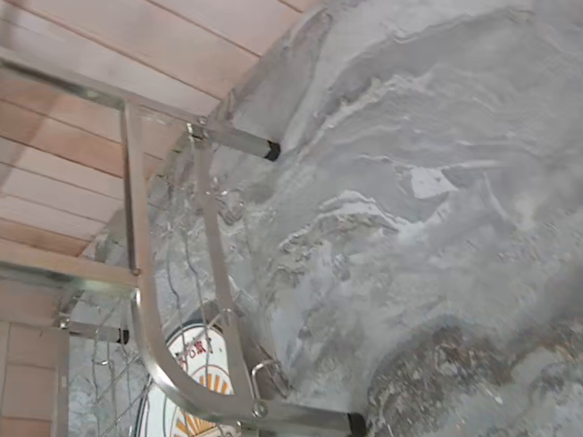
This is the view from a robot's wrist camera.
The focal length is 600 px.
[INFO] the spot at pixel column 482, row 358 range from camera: 354 mm
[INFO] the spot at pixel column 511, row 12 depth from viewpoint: 376 mm
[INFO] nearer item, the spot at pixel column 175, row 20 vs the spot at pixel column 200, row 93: the spot at pixel column 175, row 20
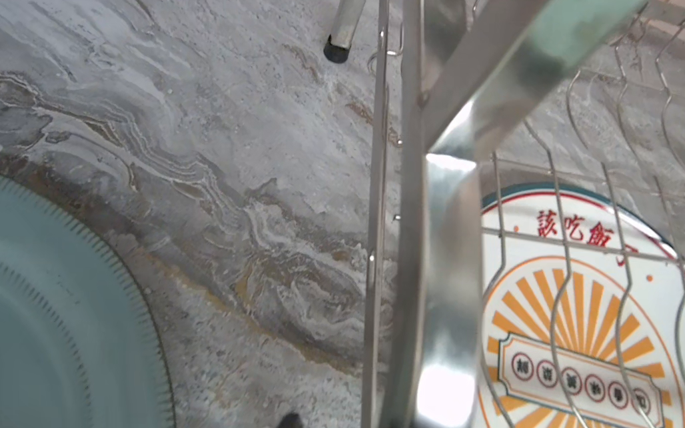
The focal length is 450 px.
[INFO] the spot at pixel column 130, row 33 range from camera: 250 mm
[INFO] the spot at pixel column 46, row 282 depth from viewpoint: 190 mm
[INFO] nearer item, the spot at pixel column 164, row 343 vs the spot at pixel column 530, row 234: the spot at pixel column 164, row 343
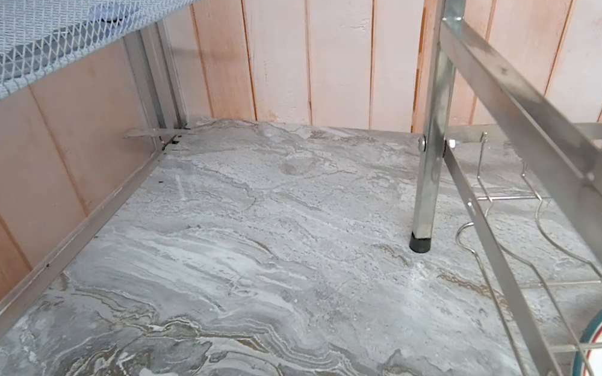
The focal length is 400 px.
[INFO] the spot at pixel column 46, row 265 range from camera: 310 mm
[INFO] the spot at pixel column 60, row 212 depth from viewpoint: 362 mm
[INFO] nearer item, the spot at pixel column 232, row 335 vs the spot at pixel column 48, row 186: the spot at pixel column 232, row 335
